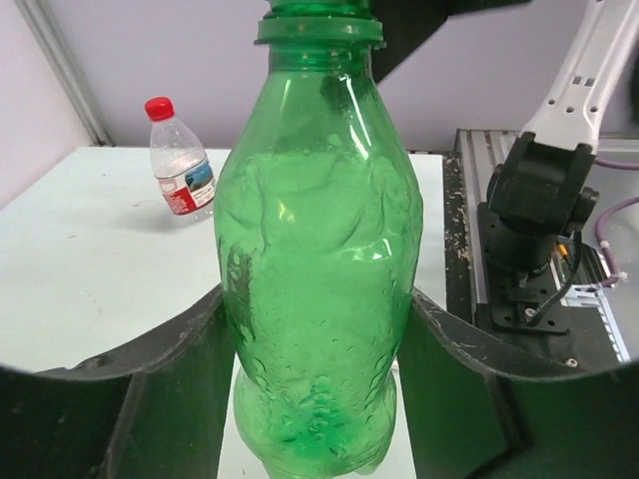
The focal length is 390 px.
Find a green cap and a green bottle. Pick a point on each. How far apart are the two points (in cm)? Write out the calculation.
Green cap: pixel (294, 20), depth ≈ 8.6 cm
Green bottle: pixel (318, 200), depth ≈ 9.3 cm
Offset across the image ≈ 4.0 cm
Depth offset = 9.3 - 8.6 = 0.7 cm
Total distance = √(offset across the image² + depth offset²) = √(4.0² + 0.7²) = 4.1 cm
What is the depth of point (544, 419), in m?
0.052
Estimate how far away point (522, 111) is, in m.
0.637
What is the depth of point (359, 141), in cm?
9.5
